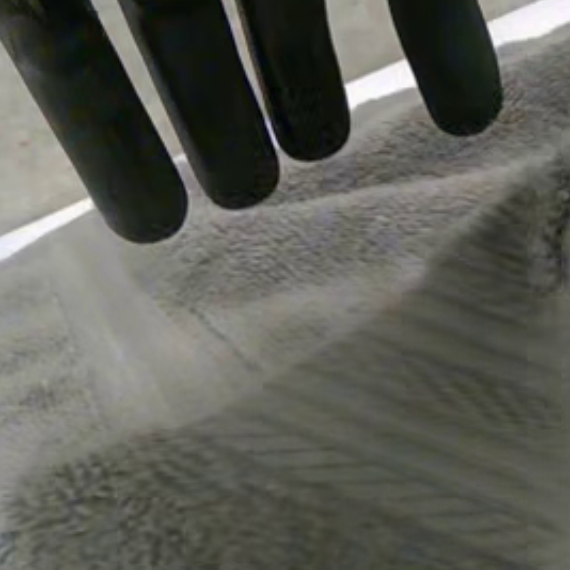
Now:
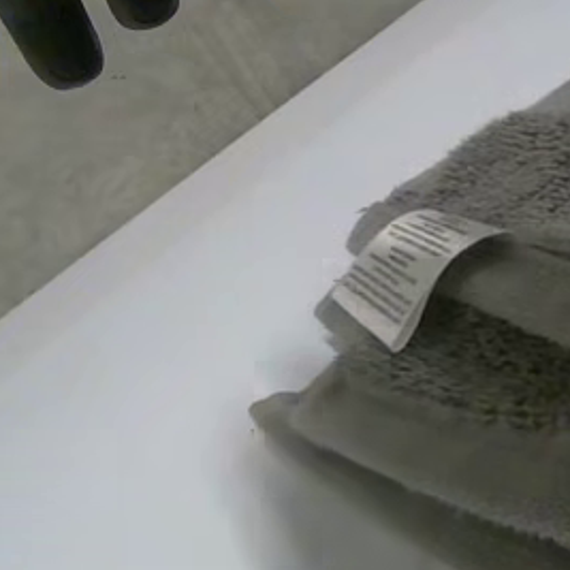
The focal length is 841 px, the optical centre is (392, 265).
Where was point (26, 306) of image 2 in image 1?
out of view
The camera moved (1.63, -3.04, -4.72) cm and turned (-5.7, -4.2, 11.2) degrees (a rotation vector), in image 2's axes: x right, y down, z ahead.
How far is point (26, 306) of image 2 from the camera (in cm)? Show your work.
Match in image 1: out of view, so can't triangulate
Depth by eye ≈ 59.7 cm
